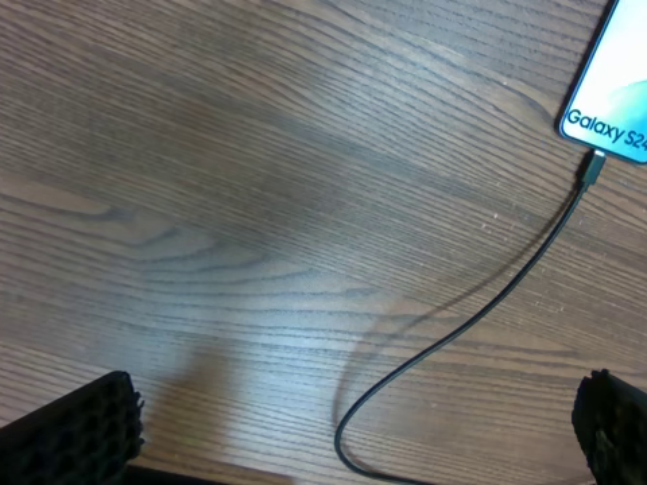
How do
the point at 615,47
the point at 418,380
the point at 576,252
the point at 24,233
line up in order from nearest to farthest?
the point at 615,47, the point at 24,233, the point at 576,252, the point at 418,380

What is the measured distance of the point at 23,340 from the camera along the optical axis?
0.314m

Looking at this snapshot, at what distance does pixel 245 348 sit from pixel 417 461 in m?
0.181

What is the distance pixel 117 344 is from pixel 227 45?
21.6 centimetres

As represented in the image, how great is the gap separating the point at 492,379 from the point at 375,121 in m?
0.224

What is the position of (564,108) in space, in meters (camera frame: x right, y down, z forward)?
(0.158, -0.088, 0.276)

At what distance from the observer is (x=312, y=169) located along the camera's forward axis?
28.4cm

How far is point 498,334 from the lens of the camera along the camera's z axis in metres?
0.331

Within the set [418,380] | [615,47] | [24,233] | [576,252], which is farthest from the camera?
[418,380]

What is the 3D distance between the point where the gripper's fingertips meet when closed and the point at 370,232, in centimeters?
21.0

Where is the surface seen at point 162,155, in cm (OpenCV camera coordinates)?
(-9.9, -5.4, 27.7)

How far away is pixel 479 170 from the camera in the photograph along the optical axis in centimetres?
28.8

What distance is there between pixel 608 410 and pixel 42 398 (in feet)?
1.212

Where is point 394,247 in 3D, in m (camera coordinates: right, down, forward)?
(0.050, 0.003, 0.304)

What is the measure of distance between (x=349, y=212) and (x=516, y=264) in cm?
13.0

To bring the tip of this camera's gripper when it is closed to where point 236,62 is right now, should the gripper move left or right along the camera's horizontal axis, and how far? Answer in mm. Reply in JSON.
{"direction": "left", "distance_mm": 56}

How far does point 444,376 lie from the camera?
13.45 inches

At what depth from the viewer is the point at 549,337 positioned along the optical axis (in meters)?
0.334

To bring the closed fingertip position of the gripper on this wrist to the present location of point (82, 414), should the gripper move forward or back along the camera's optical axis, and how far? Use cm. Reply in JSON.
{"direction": "back", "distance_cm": 1.9}

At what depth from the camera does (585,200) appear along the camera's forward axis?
0.978ft

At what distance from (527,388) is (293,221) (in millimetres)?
237

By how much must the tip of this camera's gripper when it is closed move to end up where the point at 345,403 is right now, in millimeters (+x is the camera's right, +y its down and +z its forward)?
(13, 93, 250)

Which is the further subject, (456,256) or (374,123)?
(456,256)

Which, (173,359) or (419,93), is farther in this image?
(173,359)

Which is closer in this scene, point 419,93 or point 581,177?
point 419,93

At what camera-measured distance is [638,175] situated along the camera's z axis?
0.293m

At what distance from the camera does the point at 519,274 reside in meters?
0.311
